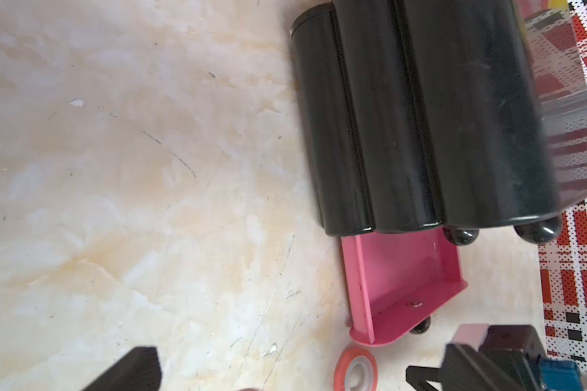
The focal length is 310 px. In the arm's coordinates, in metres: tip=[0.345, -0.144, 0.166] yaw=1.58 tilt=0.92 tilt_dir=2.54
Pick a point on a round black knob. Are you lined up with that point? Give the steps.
Round black knob: at (543, 237)
Where the gripper would land if lowered straight down: (165, 310)
Offset right in the image ≈ 0.215 m
Offset up in the image ≈ 0.045 m
Image right, in the arm's axes = (cos(yaw), sin(yaw)) = (cos(1.58), sin(1.58)) = (-0.009, 1.000)
Image up, in the arm's axes = (-sin(yaw), cos(yaw)) = (-1.000, -0.009)
Move = offset right × image right + offset up × image up = 0.215 × (-0.009, 1.000) + 0.045 × (-1.000, -0.009) = (-0.047, 0.215) m
New position = tip + move = (0.345, -0.144) + (-0.047, 0.215) = (0.298, 0.071) m
Distance to move = √((-0.047)² + 0.215²) = 0.220 m
Lined up (within 0.02 m)? 0.220 ≥ 0.02, so no
